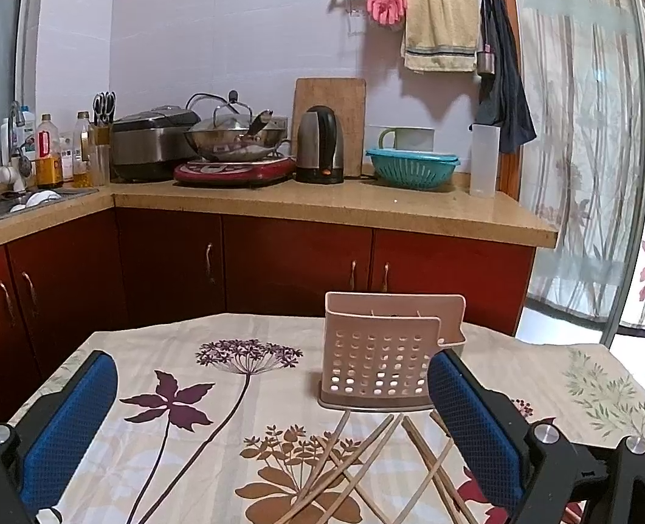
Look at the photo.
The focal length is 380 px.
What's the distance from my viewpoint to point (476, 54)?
approximately 102.1 centimeters
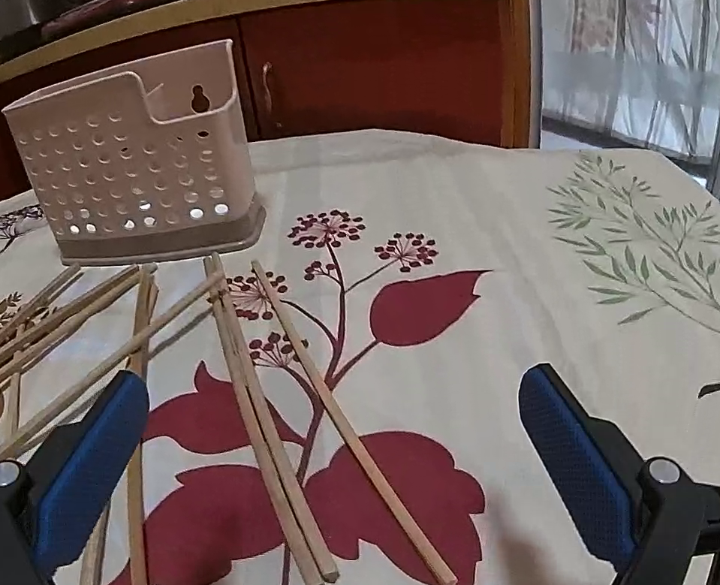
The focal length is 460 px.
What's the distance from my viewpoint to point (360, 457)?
approximately 18.6 centimeters
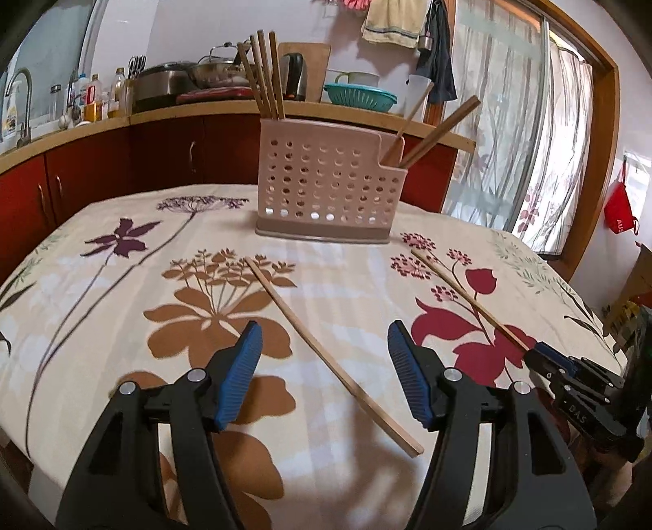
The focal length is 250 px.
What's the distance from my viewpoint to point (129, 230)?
approximately 28.2 centimeters
